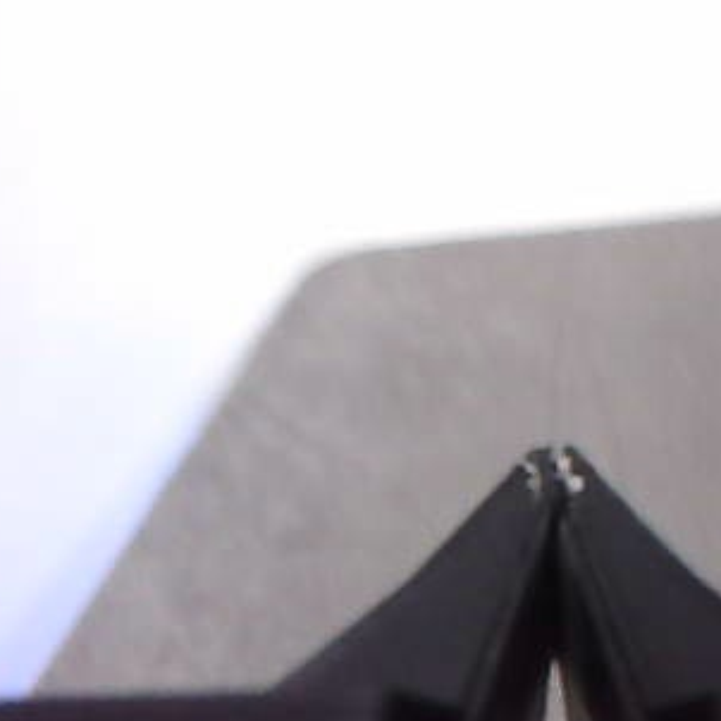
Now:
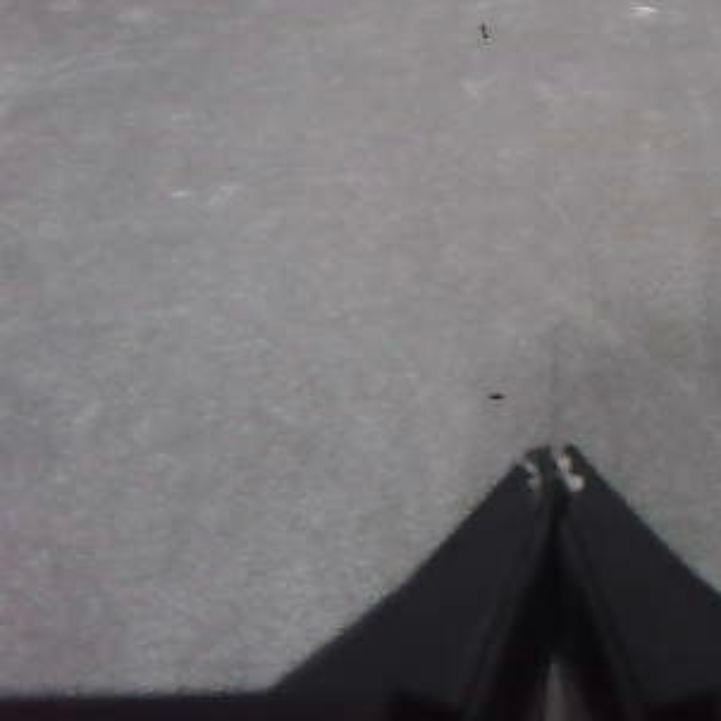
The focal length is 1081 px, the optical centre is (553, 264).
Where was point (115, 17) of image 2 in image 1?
[451, 395]
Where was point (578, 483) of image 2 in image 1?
on the gripper
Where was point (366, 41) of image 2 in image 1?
[645, 425]
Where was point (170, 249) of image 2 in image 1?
hidden
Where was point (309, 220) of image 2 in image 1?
hidden
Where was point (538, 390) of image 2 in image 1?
out of view
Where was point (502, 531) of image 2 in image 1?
on the gripper
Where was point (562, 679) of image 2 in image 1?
on the gripper
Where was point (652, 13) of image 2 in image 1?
out of view
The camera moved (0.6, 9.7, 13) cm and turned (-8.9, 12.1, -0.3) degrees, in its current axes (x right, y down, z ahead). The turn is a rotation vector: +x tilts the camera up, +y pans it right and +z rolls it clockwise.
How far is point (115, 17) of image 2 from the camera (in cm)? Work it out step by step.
In image 1: (451, 395)
Lens distortion: small
With the camera's turn undone = (451, 395) rotated by (8.9, -12.1, 0.3) degrees = (213, 227)
Disparity in y = 227 - 17 = 210 px
Pixels from centre = 227 - 264 = -37 px
Depth = (focal length · move down - pixels from centre · move ahead) / disparity = (1081 · 9.7 - (-37) · 13) / 210 = (10485.7 - (-481)) / 210 = 10966.7 / 210 = 52.2 cm
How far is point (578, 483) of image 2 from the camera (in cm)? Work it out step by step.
In image 1: it moves with the camera, so can't triangulate
Depth ≈ 11.9 cm
